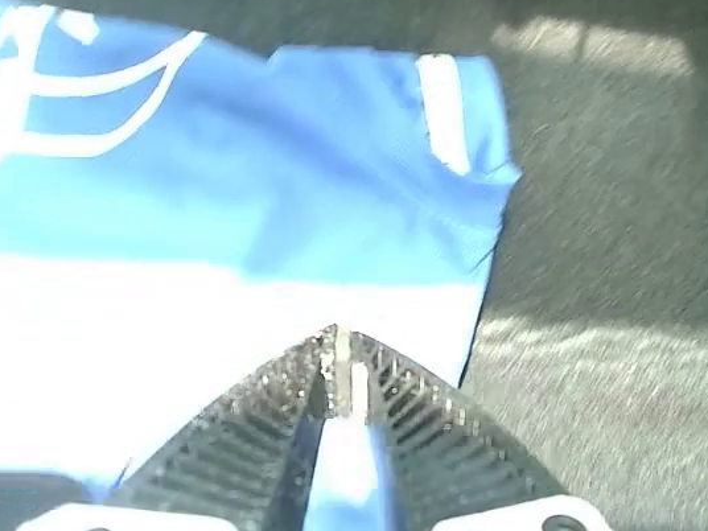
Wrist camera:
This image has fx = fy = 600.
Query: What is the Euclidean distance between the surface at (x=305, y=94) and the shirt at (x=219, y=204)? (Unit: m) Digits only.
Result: 0.055
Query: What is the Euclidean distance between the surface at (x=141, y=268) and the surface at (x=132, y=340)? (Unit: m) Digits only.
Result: 0.028
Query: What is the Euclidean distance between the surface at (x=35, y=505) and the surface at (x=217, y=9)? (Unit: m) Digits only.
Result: 0.204
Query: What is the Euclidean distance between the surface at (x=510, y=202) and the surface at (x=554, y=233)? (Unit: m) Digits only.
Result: 0.022
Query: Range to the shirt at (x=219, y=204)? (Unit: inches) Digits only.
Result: 9.2
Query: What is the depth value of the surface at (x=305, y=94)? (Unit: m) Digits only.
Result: 0.236
